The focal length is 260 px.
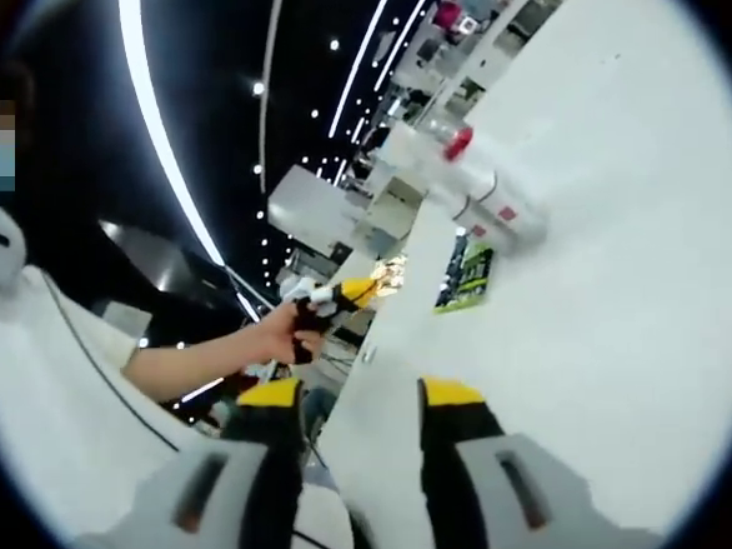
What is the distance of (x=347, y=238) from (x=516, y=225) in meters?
4.429

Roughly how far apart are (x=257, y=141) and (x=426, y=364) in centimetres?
403.7

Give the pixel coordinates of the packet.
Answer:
(464, 274)

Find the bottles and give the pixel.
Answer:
(491, 200)

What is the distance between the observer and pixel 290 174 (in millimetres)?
4577

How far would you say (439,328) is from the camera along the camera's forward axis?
34.0cm

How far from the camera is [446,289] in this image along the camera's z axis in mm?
371

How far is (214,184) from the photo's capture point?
305.2 cm

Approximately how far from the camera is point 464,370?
24.5 centimetres

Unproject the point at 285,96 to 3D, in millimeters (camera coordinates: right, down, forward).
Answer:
(-1220, -2688, 3174)

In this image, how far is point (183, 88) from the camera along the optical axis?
5.015 ft

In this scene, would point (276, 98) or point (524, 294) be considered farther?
point (276, 98)

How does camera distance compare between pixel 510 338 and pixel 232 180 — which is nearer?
pixel 510 338

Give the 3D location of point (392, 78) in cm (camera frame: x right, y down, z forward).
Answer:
(61.2, -429.1, 454.4)

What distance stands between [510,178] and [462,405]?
0.214 meters

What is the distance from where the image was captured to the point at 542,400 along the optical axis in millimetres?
138

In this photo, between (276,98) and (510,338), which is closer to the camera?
(510,338)

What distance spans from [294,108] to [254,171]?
1272 millimetres

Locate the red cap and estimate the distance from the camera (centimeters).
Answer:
(457, 141), 21.2 centimeters

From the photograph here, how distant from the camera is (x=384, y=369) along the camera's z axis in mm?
435
